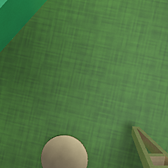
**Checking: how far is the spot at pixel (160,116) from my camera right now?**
approximately 13.3 cm

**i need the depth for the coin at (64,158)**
approximately 13.1 cm

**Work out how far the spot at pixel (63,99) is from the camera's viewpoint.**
approximately 13.3 cm

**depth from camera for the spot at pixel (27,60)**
approximately 13.3 cm

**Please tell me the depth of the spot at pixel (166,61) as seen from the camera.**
approximately 13.3 cm

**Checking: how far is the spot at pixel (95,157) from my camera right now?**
approximately 13.3 cm

